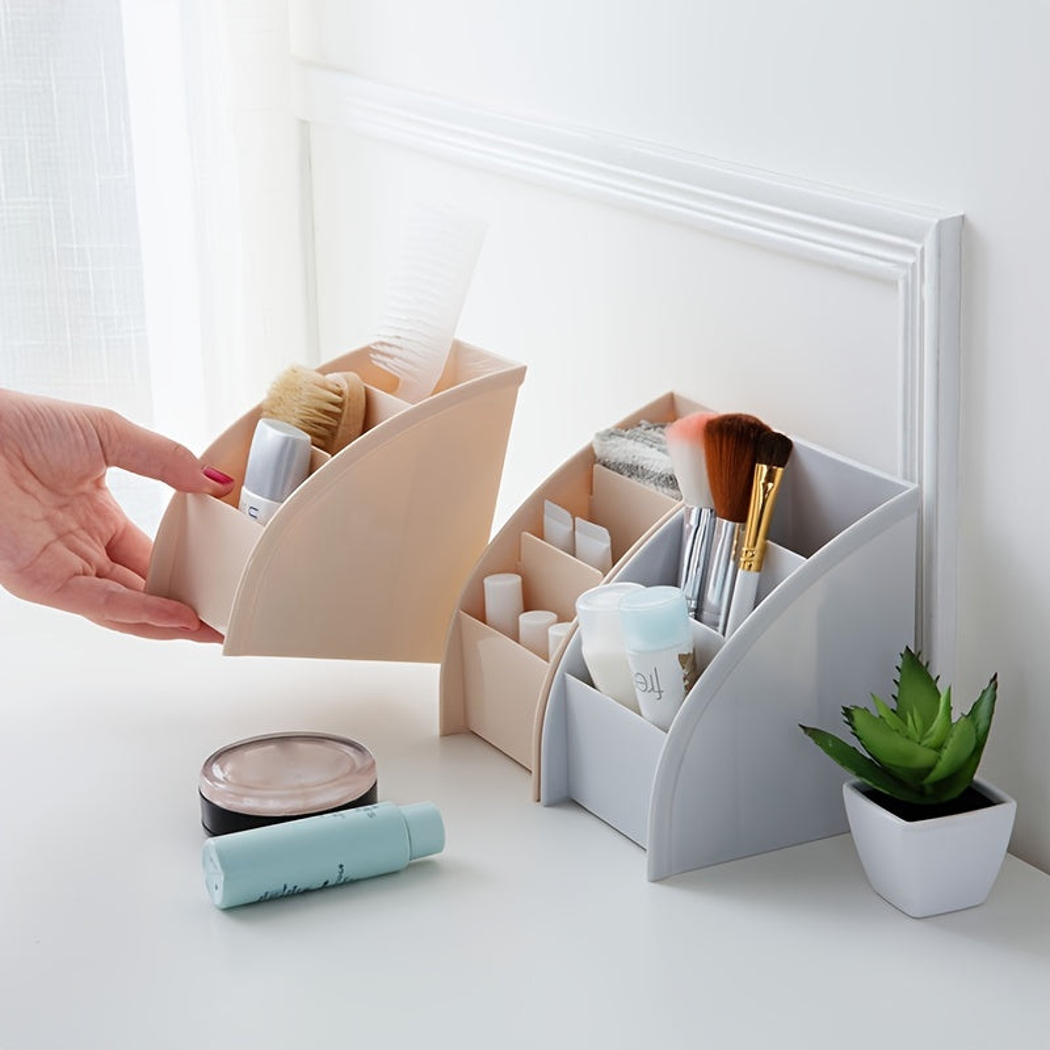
- Euclidean the beige plastic organizer at (x=547, y=582)–the white comb at (x=428, y=297): 180 mm
- Euclidean the round cosmetic jar at (x=284, y=780)–the light blue tube at (x=318, y=852): 68 mm
- Euclidean pixel (x=213, y=34)–pixel (x=223, y=250): 134 mm
- Euclidean pixel (x=983, y=5)–pixel (x=583, y=532): 300 mm
- the white comb camera distance: 1143 mm
- depth to the light blue tube: 908 mm
